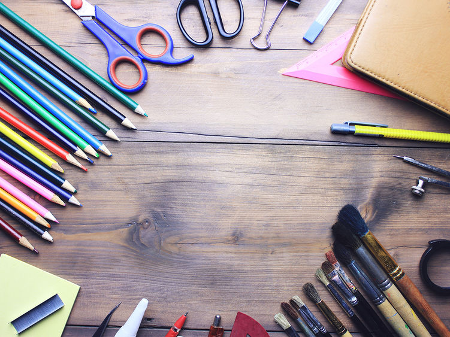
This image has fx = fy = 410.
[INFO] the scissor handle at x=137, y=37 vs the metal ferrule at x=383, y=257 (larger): The scissor handle.
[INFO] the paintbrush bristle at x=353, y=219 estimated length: 3.1 centimeters.
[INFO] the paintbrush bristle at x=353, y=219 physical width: 1.6 centimeters.
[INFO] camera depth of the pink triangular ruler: 38.1 centimeters.
